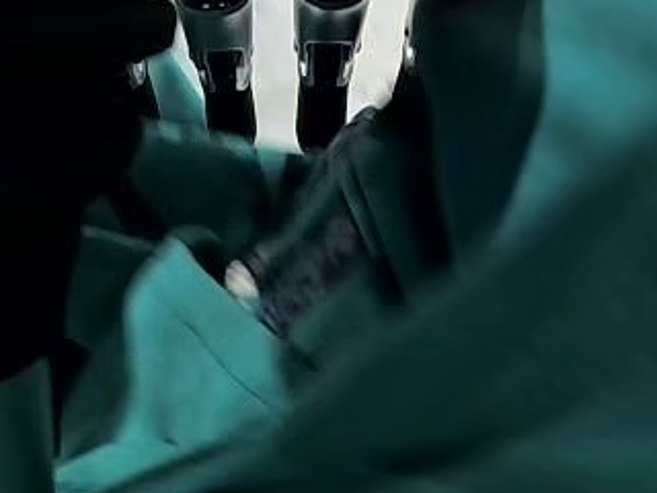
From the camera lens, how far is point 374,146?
0.122m

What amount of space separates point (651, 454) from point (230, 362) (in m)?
0.073

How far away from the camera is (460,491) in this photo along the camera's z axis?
107mm

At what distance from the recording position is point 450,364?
0.112 meters

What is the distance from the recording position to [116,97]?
0.065 metres

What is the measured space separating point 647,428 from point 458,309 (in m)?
0.035

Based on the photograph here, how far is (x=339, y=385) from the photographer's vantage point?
0.110 m

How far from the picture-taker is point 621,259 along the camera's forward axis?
114mm

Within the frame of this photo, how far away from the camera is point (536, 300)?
11.3cm

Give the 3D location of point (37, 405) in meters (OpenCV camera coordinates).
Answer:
(-0.037, 0.020, 0.077)

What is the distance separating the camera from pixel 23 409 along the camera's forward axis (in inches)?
2.90

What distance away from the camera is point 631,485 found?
110 millimetres

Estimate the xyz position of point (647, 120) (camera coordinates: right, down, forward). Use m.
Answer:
(0.054, -0.021, 0.121)

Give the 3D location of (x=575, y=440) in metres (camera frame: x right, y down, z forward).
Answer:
(0.040, 0.032, 0.108)

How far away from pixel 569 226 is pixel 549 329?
0.017 meters
